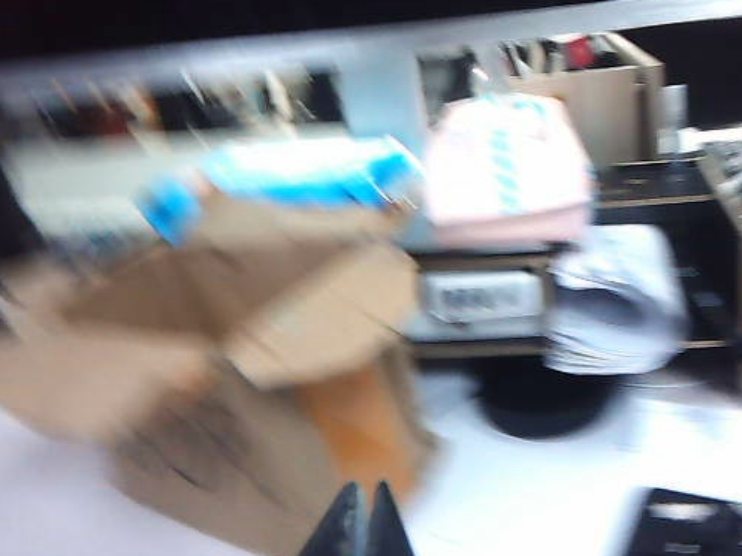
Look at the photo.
How much do the fingers need to go left or right to get in line with the blurred box @ x=216, y=365 (millimeters)? A rough figure will do. Just the number. Use signs: + is right. -91
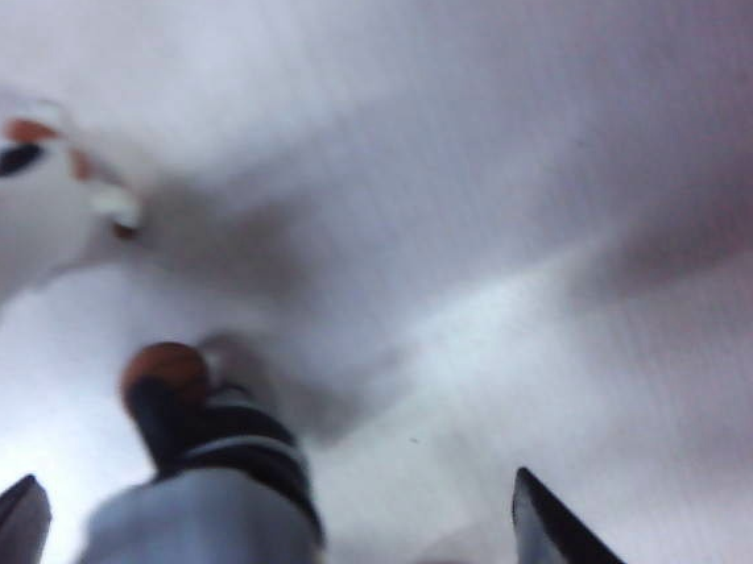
How much do the fingers need to go left or right to get in line with the doll @ x=220, y=486 (millimeters)? A rough figure will do. Just the number. Positive means right. -6
